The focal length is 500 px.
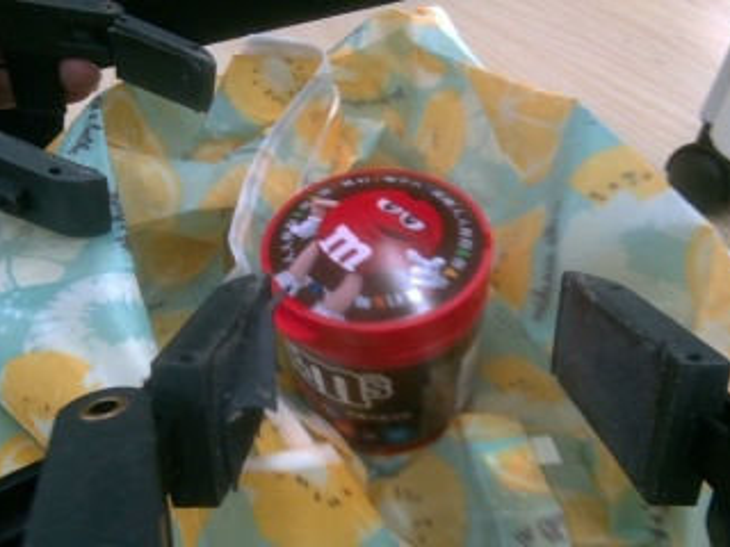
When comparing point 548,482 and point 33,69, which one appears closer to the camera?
point 548,482

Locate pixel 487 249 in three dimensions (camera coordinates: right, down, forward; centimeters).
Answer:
(3.2, -0.6, 13.0)

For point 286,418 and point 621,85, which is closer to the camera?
point 286,418

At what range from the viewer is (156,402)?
0.220ft

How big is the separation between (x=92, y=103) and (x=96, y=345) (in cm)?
9.6

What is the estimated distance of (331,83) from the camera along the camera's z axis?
0.188 m

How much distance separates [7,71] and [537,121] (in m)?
0.198

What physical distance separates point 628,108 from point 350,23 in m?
0.228

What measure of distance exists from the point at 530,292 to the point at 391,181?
0.053 meters

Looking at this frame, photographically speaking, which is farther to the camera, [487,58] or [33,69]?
[487,58]

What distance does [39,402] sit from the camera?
114mm

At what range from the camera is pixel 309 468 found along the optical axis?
0.119 m

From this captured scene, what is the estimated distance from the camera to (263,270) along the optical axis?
13.3cm

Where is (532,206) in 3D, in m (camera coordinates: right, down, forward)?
(0.051, -0.020, 0.149)

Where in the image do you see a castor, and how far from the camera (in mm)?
(701, 174), 221 mm

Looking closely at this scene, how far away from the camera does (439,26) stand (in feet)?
0.626

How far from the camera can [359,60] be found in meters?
0.220

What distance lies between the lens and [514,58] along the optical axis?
0.352 metres
